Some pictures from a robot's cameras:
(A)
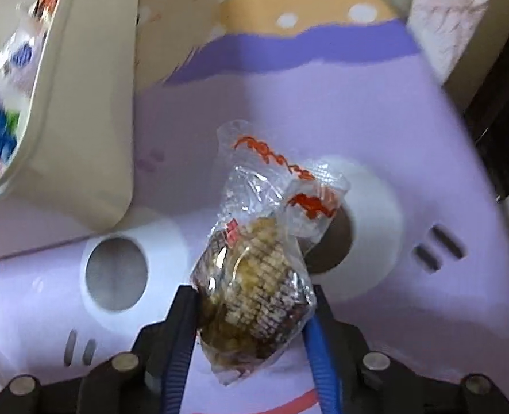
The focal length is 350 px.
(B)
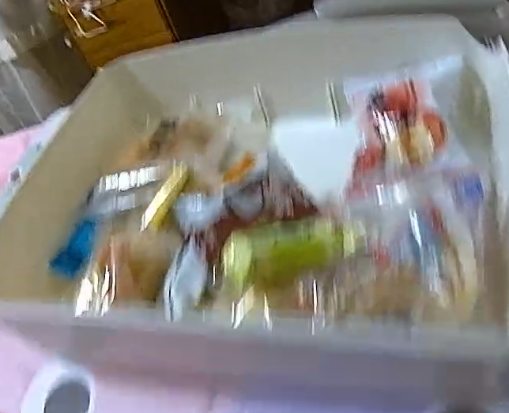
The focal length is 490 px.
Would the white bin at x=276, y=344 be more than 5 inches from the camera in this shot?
yes

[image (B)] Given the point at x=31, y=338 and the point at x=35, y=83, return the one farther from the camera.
Probably the point at x=35, y=83.

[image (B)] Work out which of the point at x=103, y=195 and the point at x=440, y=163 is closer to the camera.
The point at x=440, y=163.

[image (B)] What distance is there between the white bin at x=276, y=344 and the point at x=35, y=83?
Estimated: 59.4 inches.

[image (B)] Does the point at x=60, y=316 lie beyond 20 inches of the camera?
no

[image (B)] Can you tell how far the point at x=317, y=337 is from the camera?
That's 6.7 inches.

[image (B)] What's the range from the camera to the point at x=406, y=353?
Its depth is about 6.5 inches.

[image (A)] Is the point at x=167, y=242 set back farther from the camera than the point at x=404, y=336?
yes

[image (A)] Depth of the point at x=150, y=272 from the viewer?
Looks like 6.6 inches.

